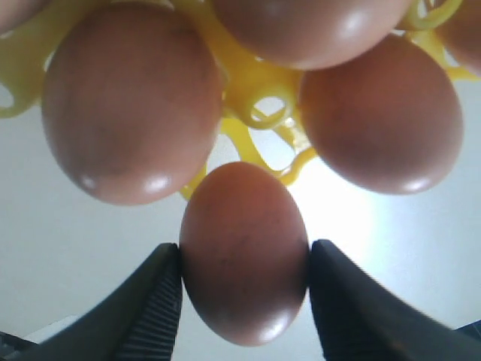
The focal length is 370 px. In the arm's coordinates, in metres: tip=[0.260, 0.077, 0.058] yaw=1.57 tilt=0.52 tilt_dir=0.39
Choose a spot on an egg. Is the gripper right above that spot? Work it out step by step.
Egg: at (245, 271)
Spot straight below the gripper: (244, 269)
Gap right in the picture ≈ -0.003 m
Gap up in the picture ≈ 0.019 m
Picture right, in the arm's axes = (cos(yaw), sin(yaw)) = (cos(1.57), sin(1.57)) = (0.001, 1.000)
Picture up, in the arm's axes = (-sin(yaw), cos(yaw)) = (-1.000, 0.001)
Move = gap right × picture right + gap up × picture up = -0.003 × (0.001, 1.000) + 0.019 × (-1.000, 0.001) = (-0.019, -0.003) m
New position = tip + move = (0.260, 0.077) + (-0.019, -0.003) = (0.241, 0.074) m
Length of the move = √((-0.019)² + (-0.003)²) = 0.019 m
Lined up (within 0.02 m)? 0.019 < 0.02, so yes
